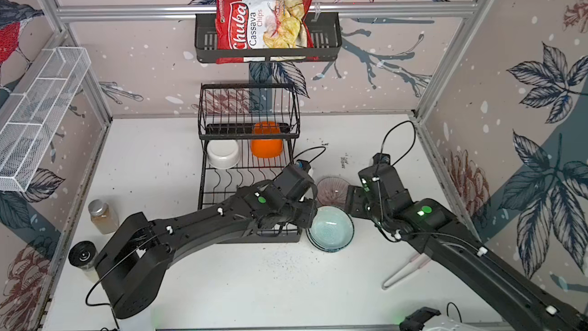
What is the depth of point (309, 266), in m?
0.881
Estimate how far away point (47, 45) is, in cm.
91.6
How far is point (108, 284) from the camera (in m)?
0.464
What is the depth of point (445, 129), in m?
1.127
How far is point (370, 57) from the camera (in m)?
1.101
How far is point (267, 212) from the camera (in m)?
0.596
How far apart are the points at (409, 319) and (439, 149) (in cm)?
69.3
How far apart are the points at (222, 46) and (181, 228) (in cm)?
56.9
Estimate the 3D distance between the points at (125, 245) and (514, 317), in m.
0.537
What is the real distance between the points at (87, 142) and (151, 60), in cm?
37.8
